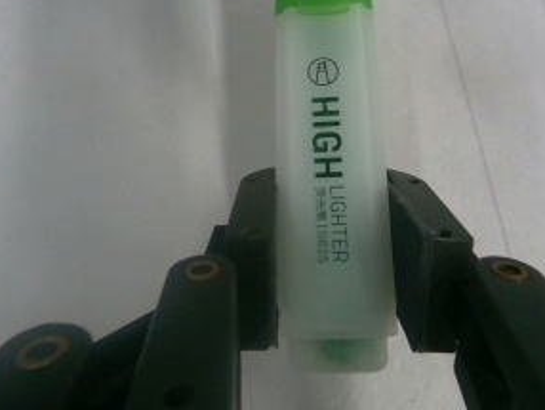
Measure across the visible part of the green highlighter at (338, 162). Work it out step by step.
True size ≈ 2.0 cm
Edge pixels: (276, 166), (383, 160)
Apparent size = sqrt((383 - 276)^2 + (166 - 160)^2) = 107 px
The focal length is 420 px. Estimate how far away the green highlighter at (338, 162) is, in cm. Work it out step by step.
Distance = focal length * true size / apparent size = 420 * 2.0 / 107 = 7.9 cm
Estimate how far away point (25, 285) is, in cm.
12.1
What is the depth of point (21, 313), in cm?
11.9
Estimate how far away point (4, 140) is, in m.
0.132
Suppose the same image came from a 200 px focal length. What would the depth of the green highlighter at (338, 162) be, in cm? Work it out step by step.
Distance = focal length * true size / apparent size = 200 * 2.0 / 107 = 3.7 cm
